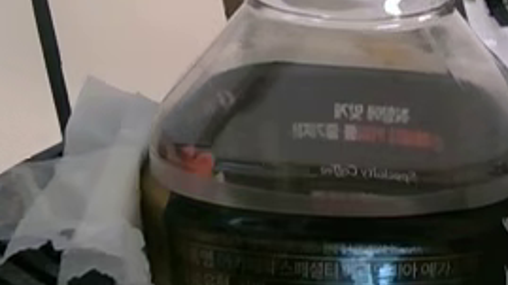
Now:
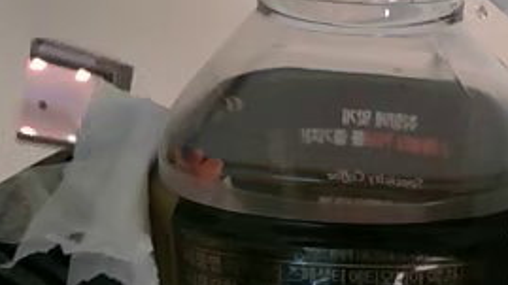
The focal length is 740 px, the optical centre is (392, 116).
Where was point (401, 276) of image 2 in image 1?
moved
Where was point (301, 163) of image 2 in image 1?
moved
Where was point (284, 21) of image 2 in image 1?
moved
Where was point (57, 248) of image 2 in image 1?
on the gripper
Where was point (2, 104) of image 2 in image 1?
out of view
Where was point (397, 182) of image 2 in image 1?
moved
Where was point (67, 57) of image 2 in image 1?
out of view
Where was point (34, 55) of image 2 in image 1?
out of view
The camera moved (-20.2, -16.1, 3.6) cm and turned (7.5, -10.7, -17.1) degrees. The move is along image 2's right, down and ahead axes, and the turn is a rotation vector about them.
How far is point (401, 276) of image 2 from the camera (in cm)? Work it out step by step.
In image 1: it moved, so can't triangulate
Depth ≈ 9.5 cm
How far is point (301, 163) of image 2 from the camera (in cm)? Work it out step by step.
In image 1: it moved, so can't triangulate
Depth ≈ 9.7 cm
